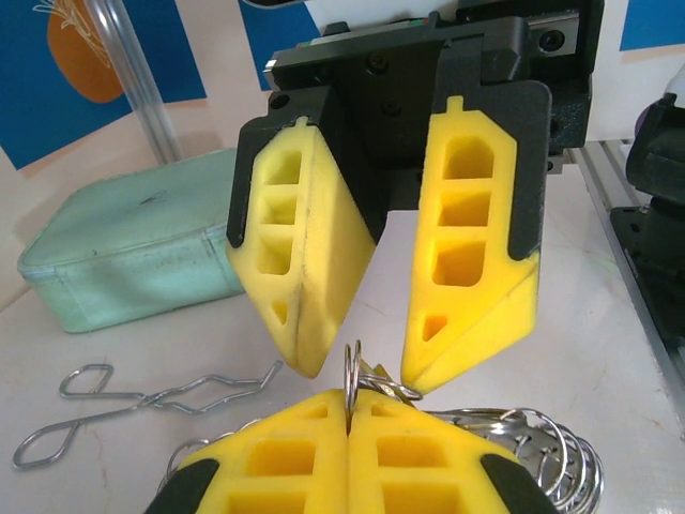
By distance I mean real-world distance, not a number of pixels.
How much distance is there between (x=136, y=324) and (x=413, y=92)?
0.436 m

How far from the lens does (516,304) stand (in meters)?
0.087

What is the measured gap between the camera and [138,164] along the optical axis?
0.795 metres

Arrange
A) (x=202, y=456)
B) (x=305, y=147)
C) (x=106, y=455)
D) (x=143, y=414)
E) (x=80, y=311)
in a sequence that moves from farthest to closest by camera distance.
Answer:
(x=80, y=311)
(x=143, y=414)
(x=106, y=455)
(x=305, y=147)
(x=202, y=456)

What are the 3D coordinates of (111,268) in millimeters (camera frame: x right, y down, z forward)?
(-237, 12, 428)

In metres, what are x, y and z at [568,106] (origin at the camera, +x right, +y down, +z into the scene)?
(0.063, -0.042, 0.117)

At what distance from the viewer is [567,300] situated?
0.381 m

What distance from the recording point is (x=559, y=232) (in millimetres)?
464

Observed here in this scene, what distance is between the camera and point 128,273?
0.434 metres

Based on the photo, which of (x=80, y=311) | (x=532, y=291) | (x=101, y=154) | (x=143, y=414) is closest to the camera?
(x=532, y=291)

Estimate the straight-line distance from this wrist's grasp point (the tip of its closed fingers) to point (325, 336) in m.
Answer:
0.026

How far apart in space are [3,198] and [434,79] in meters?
0.667

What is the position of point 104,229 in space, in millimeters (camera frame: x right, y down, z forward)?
(-263, -29, 460)

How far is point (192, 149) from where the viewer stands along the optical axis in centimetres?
83.8

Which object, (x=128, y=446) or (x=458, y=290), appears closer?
(x=458, y=290)

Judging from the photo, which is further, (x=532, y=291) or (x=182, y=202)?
(x=182, y=202)

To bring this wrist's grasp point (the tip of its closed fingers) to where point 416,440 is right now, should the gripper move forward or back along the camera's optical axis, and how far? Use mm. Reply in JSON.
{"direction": "back", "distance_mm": 23}

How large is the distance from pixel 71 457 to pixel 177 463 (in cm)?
9.5

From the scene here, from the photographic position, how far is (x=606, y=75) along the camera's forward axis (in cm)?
58.3

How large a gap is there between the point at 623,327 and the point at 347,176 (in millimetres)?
327

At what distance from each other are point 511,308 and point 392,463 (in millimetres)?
39

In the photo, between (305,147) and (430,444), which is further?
(305,147)

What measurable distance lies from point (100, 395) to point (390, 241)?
0.338m

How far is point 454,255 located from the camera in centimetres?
9.4

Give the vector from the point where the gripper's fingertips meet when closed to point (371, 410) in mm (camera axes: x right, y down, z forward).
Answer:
(4, -5, -12)

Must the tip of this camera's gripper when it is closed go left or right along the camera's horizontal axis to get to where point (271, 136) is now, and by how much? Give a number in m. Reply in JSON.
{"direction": "left", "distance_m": 0.022}

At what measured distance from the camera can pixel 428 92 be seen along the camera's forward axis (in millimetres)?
121
